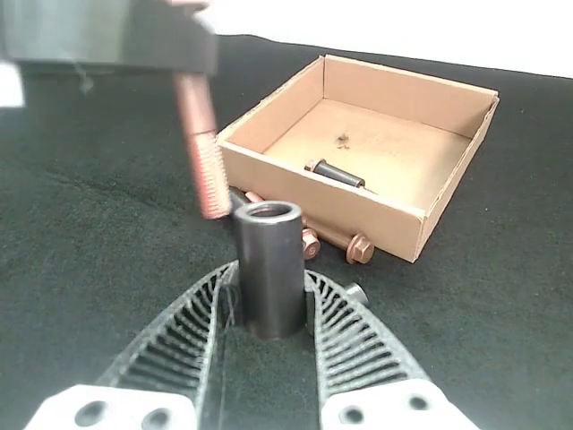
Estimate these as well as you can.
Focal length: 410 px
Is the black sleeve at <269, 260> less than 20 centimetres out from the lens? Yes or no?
Yes
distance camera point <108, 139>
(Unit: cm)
Approx. 40 centimetres
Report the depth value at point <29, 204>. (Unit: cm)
Approx. 34 centimetres
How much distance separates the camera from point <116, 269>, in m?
Approx. 0.28 metres
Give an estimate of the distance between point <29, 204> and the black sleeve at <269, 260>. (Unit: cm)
Approx. 31 centimetres
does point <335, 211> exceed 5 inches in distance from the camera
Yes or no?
Yes
